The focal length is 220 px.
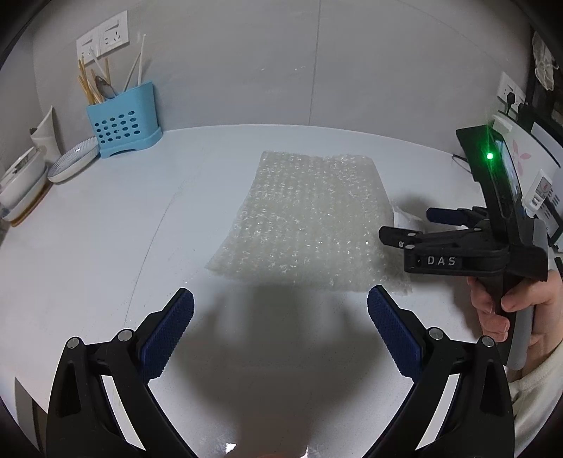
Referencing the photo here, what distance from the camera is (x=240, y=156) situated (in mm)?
319

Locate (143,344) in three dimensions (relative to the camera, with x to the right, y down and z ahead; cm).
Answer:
(-5.0, 4.1, 6.0)

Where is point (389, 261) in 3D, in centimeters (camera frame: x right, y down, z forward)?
(11.0, 2.9, 19.6)

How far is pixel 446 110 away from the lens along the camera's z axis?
341mm

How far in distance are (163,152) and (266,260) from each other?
0.994 feet

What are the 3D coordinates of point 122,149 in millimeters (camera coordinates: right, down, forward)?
(-329, -173, 344)

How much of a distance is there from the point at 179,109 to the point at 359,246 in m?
0.434

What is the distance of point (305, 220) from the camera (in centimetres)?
23.0

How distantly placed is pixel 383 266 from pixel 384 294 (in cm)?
10.5

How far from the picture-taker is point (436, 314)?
0.157 metres

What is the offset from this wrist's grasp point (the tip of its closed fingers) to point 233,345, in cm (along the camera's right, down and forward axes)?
(-3.4, 5.0, 1.3)

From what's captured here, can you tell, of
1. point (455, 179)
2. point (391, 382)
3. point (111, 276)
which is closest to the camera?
point (391, 382)

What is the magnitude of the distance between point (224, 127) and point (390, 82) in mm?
364

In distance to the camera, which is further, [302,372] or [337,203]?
[337,203]

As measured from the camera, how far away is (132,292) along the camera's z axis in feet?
0.537

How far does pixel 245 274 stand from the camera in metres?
0.185

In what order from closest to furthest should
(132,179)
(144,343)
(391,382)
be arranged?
(144,343) → (391,382) → (132,179)

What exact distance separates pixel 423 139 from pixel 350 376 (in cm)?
53.1

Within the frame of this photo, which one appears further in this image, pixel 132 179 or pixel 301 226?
pixel 132 179

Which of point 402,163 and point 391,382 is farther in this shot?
point 402,163

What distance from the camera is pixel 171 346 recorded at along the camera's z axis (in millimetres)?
78

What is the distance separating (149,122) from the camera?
1.105 ft

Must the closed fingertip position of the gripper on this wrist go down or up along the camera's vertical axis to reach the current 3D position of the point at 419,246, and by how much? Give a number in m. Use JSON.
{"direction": "up", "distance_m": 0.024}

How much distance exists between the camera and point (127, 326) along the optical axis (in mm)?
141

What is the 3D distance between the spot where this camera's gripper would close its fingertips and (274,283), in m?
0.052

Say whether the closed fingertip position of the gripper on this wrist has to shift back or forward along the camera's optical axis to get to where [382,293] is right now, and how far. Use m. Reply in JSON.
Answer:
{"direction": "back", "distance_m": 0.031}

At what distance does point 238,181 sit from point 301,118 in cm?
23.4
